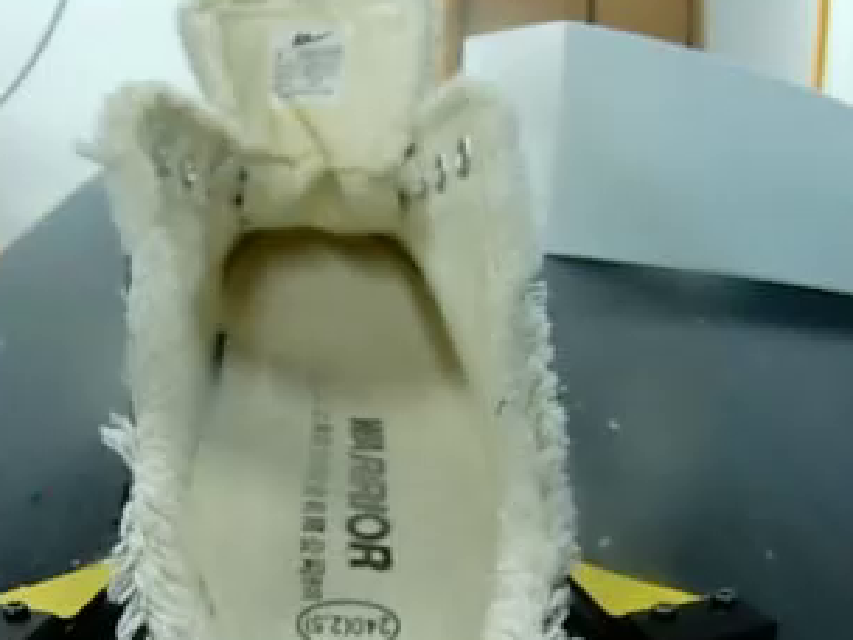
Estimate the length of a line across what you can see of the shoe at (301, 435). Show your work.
Actual size ≈ 7.0 cm
Opposite edges: (123, 455), (559, 408)
Size in pixels = √((559 - 123)² + (455 - 408)²) = 439 px
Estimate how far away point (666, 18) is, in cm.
124.5
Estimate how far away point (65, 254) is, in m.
0.337
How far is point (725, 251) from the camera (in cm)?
33.6
